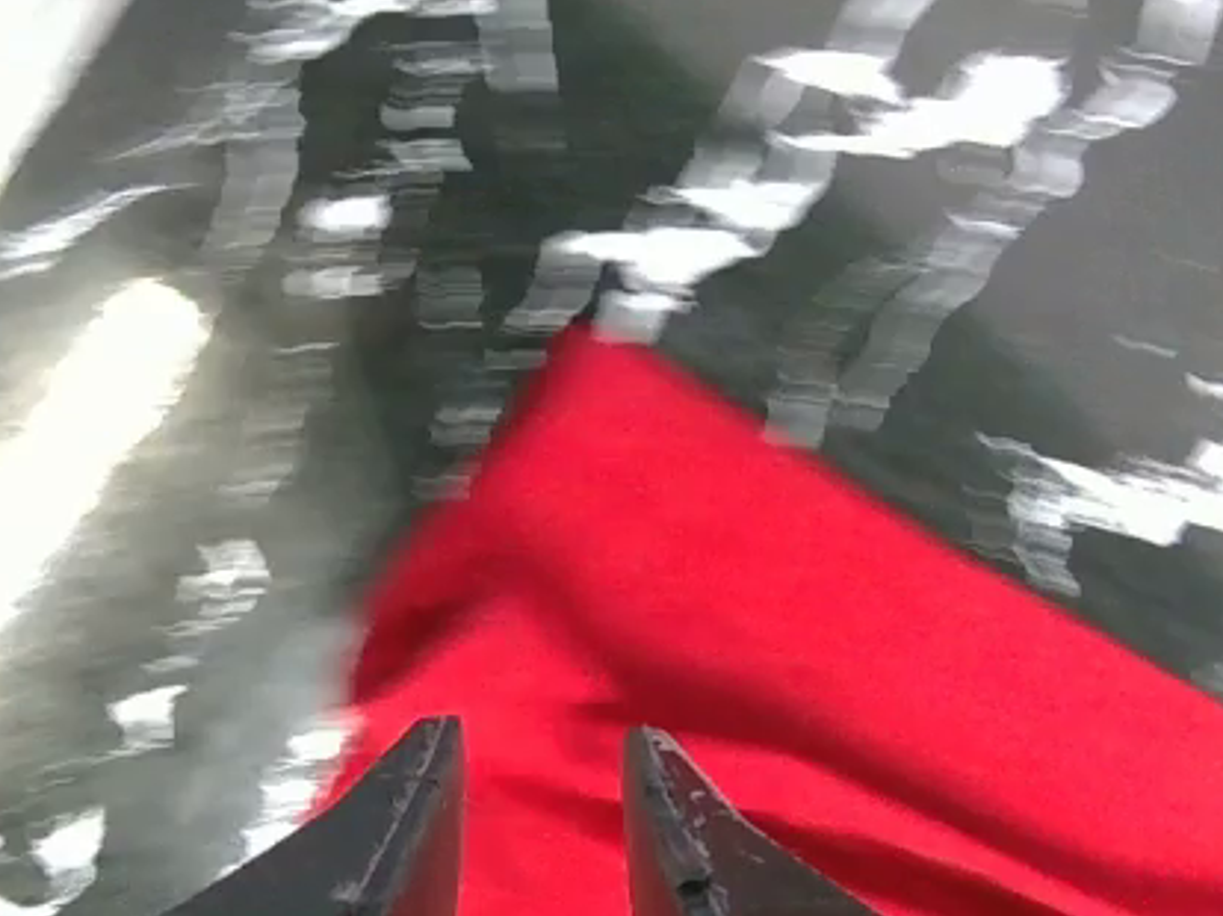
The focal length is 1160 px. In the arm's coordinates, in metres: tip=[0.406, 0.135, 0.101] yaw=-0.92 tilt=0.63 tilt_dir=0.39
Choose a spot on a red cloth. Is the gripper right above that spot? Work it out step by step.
Red cloth: at (976, 760)
Spot straight below the gripper: (465, 587)
Error right in the picture ≈ 0.116 m
Error up in the picture ≈ -0.043 m
Picture right, in the arm's axes = (cos(yaw), sin(yaw)) = (cos(-0.92), sin(-0.92)) = (0.606, -0.796)
Picture up, in the arm's axes = (-sin(yaw), cos(yaw)) = (0.796, 0.606)
Move = error right × picture right + error up × picture up = 0.116 × (0.606, -0.796) + (-0.043) × (0.796, 0.606) = (0.036, -0.118) m
New position = tip + move = (0.406, 0.135) + (0.036, -0.118) = (0.442, 0.017) m
Length of the move = √(0.036² + (-0.118)²) = 0.123 m
Lined up (within 0.02 m)? 0.123 ≥ 0.02, so no
